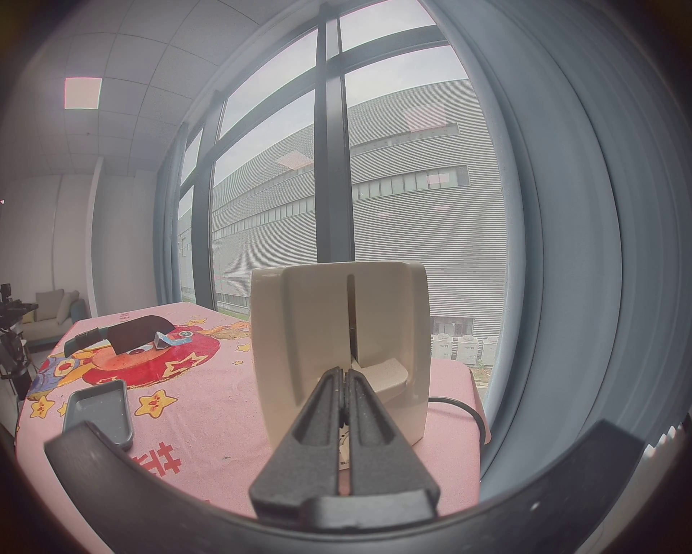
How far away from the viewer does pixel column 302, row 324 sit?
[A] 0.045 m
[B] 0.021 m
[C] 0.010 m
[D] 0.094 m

[D] 0.094 m

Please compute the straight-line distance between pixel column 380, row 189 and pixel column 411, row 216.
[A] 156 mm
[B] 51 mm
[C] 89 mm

[A] 156 mm

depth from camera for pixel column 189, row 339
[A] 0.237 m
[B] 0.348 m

[B] 0.348 m

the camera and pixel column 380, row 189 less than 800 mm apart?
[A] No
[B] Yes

[B] Yes

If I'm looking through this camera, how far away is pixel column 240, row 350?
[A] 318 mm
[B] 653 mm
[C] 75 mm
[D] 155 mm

[A] 318 mm

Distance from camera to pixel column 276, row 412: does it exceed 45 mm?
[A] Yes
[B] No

[A] Yes

